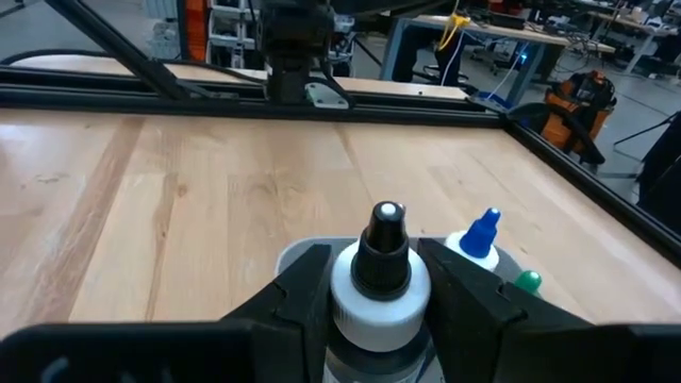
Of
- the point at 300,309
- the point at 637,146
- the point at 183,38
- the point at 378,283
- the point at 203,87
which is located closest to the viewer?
the point at 300,309

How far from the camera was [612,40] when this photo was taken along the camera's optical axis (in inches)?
176.37

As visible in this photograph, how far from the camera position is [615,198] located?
1.366 ft

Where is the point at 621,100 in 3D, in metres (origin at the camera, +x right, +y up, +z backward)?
(3.192, 1.057, -3.901)

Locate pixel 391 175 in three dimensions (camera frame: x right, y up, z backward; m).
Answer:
(0.057, 0.021, -0.402)

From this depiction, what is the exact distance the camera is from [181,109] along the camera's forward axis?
1.388 ft

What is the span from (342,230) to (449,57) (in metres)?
2.289

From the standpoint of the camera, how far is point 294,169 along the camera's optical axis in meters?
0.378

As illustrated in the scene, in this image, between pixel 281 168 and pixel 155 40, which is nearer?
pixel 281 168

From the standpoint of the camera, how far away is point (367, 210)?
1.128 ft

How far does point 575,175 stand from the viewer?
46.2 cm

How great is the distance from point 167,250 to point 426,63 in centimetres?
252.2

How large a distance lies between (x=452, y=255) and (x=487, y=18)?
257.7cm

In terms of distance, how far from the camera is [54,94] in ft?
1.251

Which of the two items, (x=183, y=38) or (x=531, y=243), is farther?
(x=183, y=38)

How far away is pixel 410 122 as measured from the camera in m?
0.522

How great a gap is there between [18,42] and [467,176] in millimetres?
3398

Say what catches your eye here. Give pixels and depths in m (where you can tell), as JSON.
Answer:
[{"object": "blue-tipped bottle", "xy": [483, 231], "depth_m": 0.163}, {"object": "green cap", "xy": [528, 281]}]
